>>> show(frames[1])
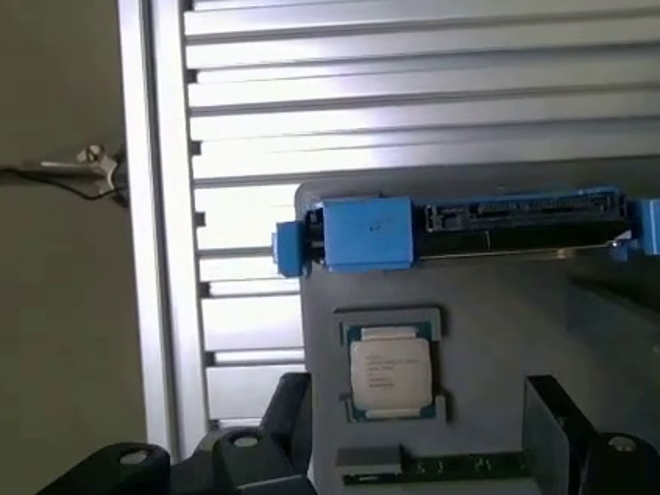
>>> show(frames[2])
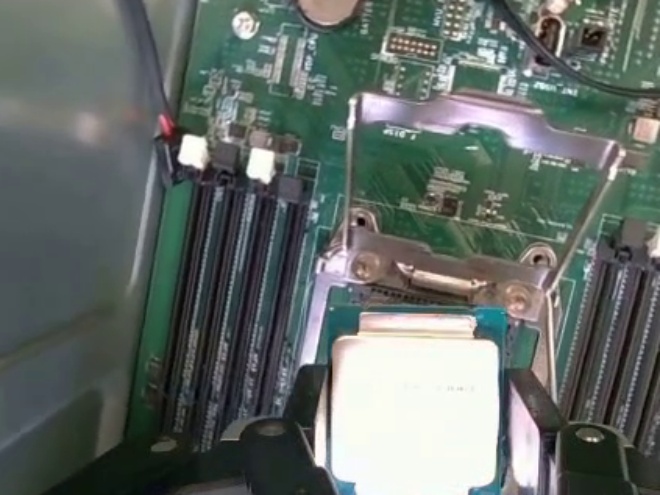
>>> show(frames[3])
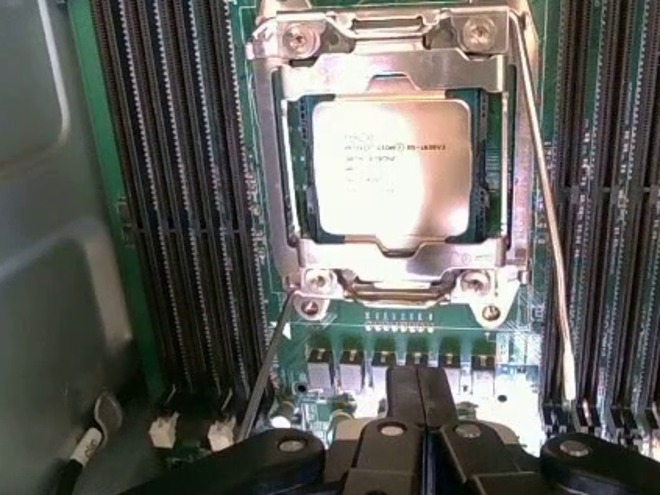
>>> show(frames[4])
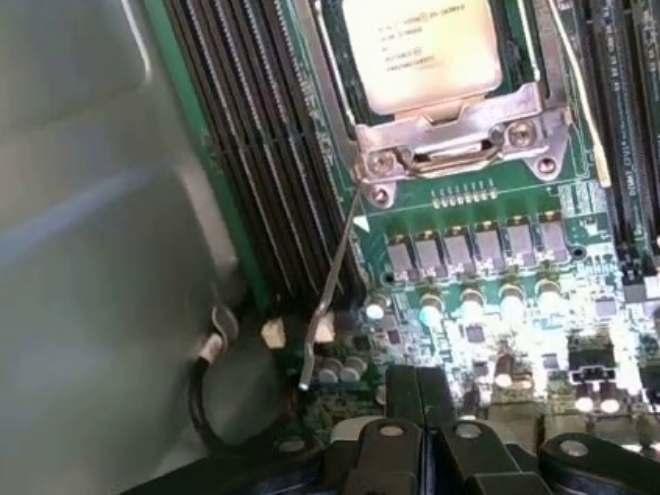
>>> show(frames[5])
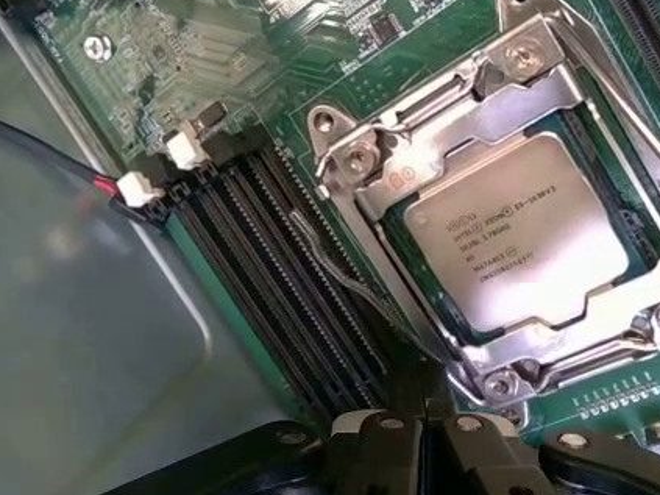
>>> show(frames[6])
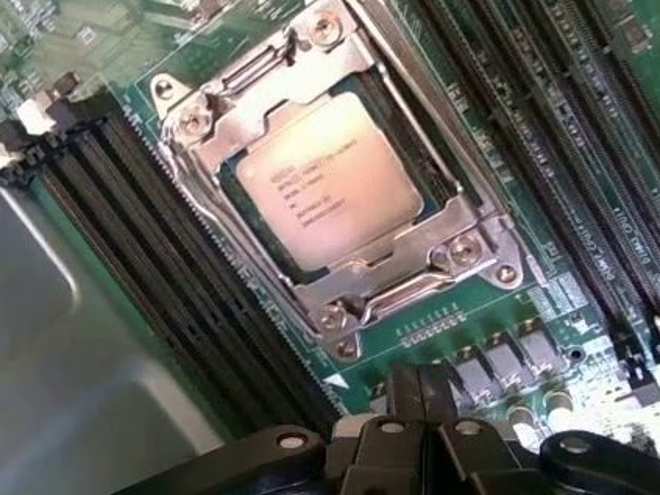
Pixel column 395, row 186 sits 163 mm from the camera.
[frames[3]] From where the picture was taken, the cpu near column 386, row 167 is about 167 mm away.
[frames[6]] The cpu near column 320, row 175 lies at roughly 167 mm from the camera.
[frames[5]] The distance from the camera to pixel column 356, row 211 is 162 mm.
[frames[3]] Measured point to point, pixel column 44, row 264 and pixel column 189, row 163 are 49 mm apart.
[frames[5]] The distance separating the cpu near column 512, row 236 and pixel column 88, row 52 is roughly 128 mm.
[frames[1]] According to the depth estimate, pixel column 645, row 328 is 209 mm from the camera.
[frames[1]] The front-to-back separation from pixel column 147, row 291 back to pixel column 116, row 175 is 842 mm.
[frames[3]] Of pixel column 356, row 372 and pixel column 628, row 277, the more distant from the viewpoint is pixel column 356, row 372.
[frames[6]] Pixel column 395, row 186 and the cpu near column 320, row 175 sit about 21 mm from each other.
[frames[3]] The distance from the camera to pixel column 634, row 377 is 184 mm.
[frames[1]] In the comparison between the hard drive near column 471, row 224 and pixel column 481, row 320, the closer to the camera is the hard drive near column 471, row 224.
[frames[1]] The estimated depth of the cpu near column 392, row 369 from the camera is 317 mm.
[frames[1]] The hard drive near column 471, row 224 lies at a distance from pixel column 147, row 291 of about 222 mm.
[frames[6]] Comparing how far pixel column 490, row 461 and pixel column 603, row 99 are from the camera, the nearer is pixel column 490, row 461.
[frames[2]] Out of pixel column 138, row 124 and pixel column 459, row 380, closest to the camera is pixel column 459, row 380.
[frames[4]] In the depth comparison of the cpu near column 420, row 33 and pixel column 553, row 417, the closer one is the cpu near column 420, row 33.
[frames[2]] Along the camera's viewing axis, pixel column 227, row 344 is 203 mm out.
